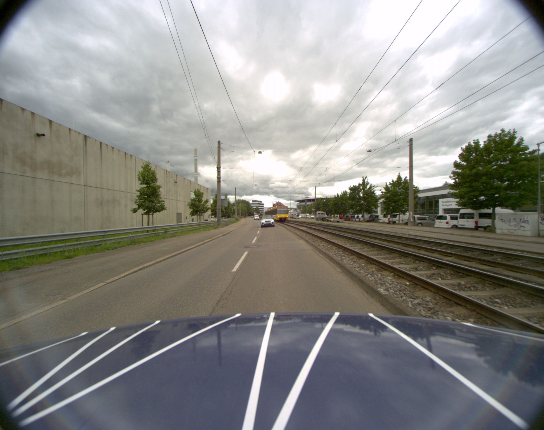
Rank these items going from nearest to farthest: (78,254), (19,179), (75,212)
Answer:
(78,254) < (19,179) < (75,212)

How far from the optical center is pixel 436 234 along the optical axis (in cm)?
1598

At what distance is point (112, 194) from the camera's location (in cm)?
1602

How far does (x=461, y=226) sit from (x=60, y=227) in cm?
3498

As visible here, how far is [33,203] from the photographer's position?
10682 mm

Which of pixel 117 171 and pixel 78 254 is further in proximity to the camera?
pixel 117 171

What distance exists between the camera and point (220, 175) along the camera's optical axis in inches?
948

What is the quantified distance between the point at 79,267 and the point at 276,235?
10781 mm

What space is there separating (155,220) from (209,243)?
13.1 metres

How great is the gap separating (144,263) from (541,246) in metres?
18.7

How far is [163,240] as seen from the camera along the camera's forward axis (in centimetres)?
1286

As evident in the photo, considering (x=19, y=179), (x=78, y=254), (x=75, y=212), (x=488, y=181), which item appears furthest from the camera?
(x=488, y=181)

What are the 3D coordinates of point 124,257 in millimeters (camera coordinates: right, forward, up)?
(-6136, 7910, -1679)

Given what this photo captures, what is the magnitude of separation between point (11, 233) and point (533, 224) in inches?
1218

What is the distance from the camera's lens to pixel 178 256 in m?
8.52

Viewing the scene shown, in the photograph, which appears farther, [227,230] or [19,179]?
[227,230]

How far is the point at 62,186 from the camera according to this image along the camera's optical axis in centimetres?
1214

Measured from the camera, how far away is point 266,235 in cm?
1649

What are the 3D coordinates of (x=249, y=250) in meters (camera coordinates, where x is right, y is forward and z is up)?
(-1.22, 9.63, -1.68)

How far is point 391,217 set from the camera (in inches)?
1318

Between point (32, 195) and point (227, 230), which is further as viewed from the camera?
point (227, 230)

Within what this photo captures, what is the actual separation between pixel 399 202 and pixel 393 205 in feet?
5.80

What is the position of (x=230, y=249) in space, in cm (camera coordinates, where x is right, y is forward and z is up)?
(-223, 1002, -170)
